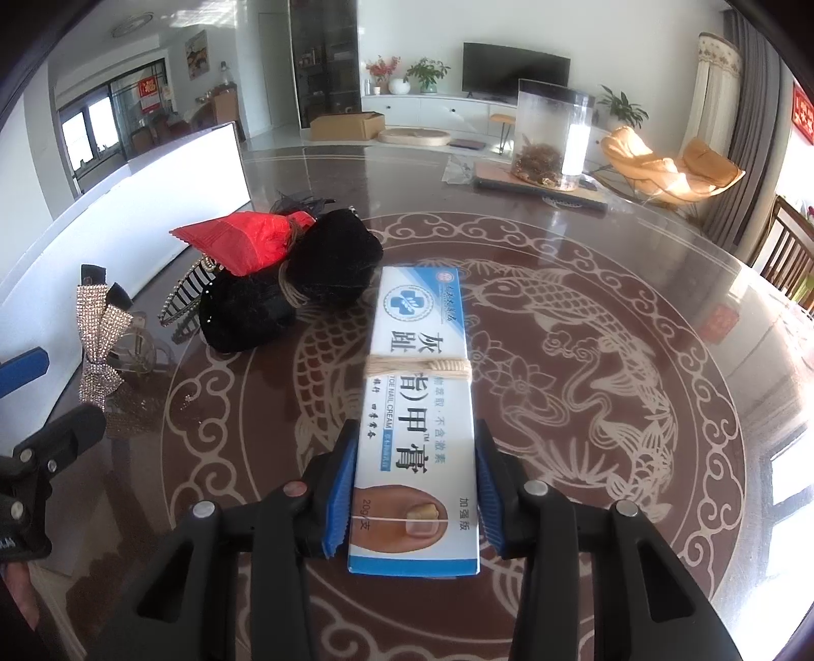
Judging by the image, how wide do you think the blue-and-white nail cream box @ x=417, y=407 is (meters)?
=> 0.040 m
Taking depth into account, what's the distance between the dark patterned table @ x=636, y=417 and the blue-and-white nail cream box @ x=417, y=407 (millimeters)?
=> 118 mm
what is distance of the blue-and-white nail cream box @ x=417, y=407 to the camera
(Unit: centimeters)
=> 11.1 cm
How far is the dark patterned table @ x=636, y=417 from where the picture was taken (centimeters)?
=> 13.1 cm
